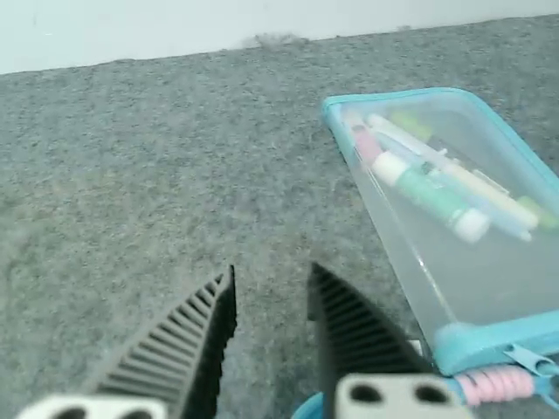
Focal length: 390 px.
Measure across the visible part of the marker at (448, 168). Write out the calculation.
Real size ≈ 14.0 cm
Opposite edges: (368, 117), (536, 224)
Size in pixels = √((536 − 368)² + (224 − 117)²) = 199 px
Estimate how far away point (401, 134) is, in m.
0.305
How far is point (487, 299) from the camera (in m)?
0.218
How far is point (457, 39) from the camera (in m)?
0.412
